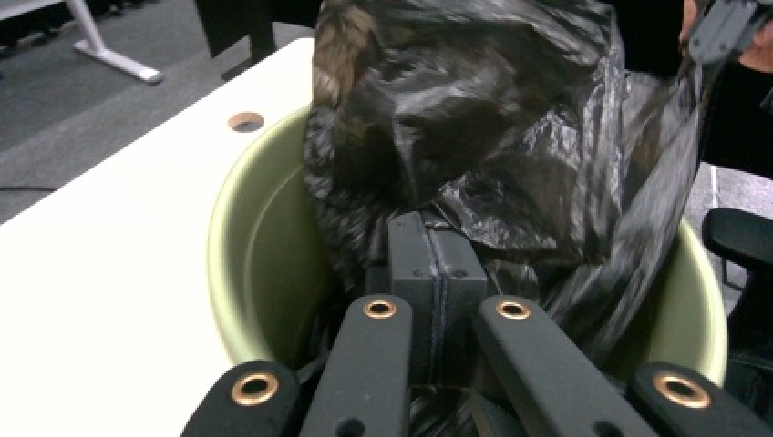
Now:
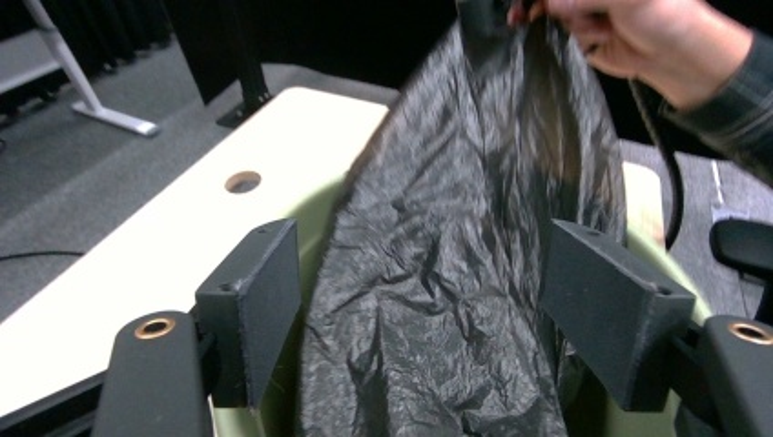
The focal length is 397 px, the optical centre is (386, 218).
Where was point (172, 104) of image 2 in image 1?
[177, 53]
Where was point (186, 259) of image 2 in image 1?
[182, 189]
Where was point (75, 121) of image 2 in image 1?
[76, 59]
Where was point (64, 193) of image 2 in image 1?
[61, 132]
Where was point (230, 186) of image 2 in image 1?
[233, 125]
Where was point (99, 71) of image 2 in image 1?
[104, 12]
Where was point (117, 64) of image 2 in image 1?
[124, 6]
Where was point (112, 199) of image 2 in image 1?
[109, 142]
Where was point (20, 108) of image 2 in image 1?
[21, 40]
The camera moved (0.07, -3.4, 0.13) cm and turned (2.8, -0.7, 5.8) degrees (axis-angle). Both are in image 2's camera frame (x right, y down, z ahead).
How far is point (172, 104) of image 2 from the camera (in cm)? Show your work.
Match in image 1: (177, 53)
Lens distortion: small
Corrected for the turn = (177, 53) rotated by (-2.8, 0.7, -5.8) degrees = (172, 97)
Shift in y = 97 - 104 = -7 px, too small to triangulate
Estimated depth ≈ 188.7 cm
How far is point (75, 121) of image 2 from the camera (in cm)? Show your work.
Match in image 1: (76, 59)
Lens distortion: small
Corrected for the turn = (76, 59) rotated by (-2.8, 0.7, -5.8) degrees = (76, 113)
Shift in y = 113 - 121 = -8 px, too small to triangulate
Estimated depth ≈ 180.0 cm
